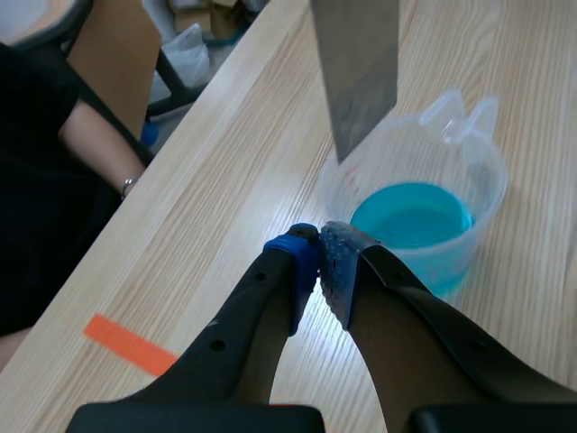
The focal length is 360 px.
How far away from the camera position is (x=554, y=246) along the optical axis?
0.226 metres

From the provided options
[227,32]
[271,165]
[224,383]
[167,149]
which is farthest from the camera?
[227,32]

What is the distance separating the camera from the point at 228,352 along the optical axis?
65 millimetres

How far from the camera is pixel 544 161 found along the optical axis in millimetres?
259

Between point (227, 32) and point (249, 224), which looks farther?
point (227, 32)

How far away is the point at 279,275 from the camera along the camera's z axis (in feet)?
0.303

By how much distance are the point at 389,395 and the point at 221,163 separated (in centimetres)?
31.7

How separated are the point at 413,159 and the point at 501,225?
81mm

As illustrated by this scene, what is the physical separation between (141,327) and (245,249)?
10.8 centimetres

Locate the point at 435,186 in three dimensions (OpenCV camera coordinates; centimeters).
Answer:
(9.7, -2.5, 23.7)

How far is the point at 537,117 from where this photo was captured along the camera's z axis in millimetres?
281

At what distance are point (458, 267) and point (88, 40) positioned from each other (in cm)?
119.2

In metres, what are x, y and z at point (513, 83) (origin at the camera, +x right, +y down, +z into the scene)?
(0.195, -0.123, 0.307)

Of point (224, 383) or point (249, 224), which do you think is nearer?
point (224, 383)

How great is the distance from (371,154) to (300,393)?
16.0 cm

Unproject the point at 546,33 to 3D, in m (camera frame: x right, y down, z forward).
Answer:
(0.237, -0.177, 0.326)

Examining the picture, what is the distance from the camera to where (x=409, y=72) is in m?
0.356

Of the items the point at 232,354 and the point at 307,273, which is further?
the point at 307,273

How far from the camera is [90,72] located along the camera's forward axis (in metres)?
0.988

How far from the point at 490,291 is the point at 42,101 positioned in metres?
0.655

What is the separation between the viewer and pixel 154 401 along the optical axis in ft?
0.174

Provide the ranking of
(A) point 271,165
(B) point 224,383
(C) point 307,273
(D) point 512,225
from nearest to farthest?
1. (B) point 224,383
2. (C) point 307,273
3. (D) point 512,225
4. (A) point 271,165

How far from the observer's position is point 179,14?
6.244 ft
